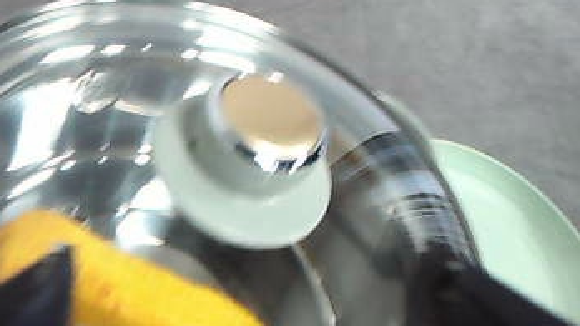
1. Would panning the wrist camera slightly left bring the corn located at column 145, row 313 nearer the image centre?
Yes
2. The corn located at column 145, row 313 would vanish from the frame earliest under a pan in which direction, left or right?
Right
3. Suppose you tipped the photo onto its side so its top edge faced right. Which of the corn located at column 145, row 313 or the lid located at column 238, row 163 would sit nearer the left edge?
The corn
